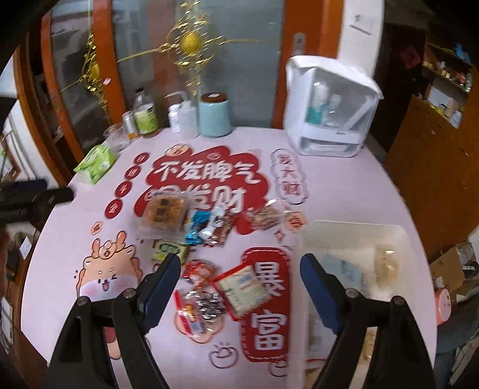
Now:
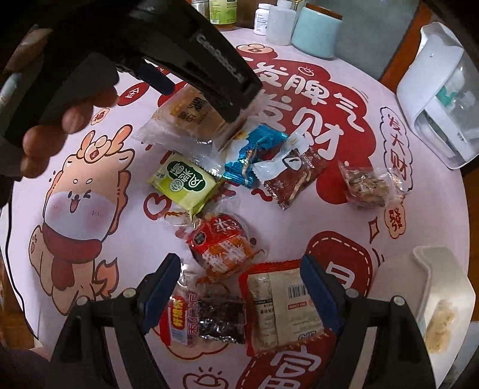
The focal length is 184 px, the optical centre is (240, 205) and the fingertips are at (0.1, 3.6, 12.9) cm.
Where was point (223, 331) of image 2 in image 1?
[214, 311]
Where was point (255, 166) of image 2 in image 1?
[199, 233]
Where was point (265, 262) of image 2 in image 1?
[221, 273]
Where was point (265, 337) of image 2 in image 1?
[236, 307]
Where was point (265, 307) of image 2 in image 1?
[229, 293]
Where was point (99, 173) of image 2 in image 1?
[117, 263]
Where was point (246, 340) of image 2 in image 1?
[227, 312]
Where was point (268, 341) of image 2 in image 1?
[239, 308]
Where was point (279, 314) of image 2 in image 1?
[238, 293]
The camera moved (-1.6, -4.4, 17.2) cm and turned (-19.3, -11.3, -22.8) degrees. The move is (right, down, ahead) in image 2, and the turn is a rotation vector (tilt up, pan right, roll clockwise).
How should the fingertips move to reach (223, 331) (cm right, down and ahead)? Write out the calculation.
In image 1: (214, 311)
Lens distortion: significant, but it mostly cancels in the depth
With the camera's turn undone = (214, 311) rotated by (19.3, 11.3, 22.8) degrees = (228, 231)
Parallax in y = 231 - 331 = -100 px
Pixels from centre = 231 - 205 = 26 px
Depth = (focal length · move down - pixels from centre · move ahead) / parallax = (184 · (-4.4) - 26 · 17.2) / (-100) = (-809.6 - 447.2) / (-100) = -1256.8 / (-100) = 12.6 cm
Right of the camera ≈ -1.4 cm
Down from the camera ≈ 10.5 cm
From the fingertips = (right, down, depth) - fingertips = (-1.4, 10.5, 12.6) - (0.1, 3.6, 12.9) = (-1.5, 6.9, -0.3) cm
Is that point where the fingertips would close? no
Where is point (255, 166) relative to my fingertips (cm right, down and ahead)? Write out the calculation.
In image 1: (199, 233)
Lens distortion: too large to triangulate
Estimated depth ≈ 16.9 cm
Right of the camera = (x - centre x) · depth / focal length = (255 - 240) · 16.9 / 184 = 1.4 cm
Down from the camera = (y - centre y) · depth / focal length = (166 - 205) · 16.9 / 184 = -3.6 cm
From the fingertips = (right, down, depth) - fingertips = (1.4, -3.6, 16.9) - (0.1, 3.6, 12.9) = (1.3, -7.2, 4.0) cm
Is that point where the fingertips would close? no
